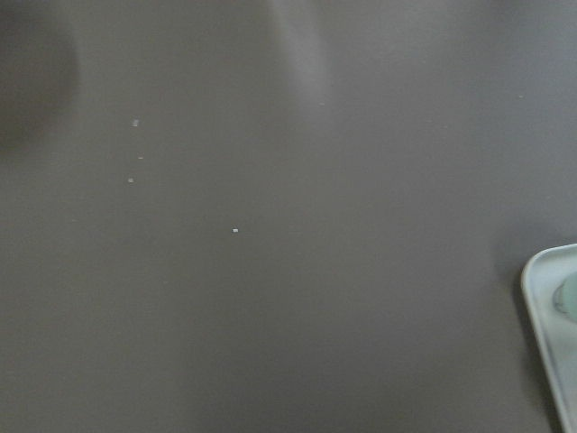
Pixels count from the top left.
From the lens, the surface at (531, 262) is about 39.7 centimetres away.
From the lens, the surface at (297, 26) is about 43.8 centimetres away.
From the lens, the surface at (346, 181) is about 41.3 centimetres away.
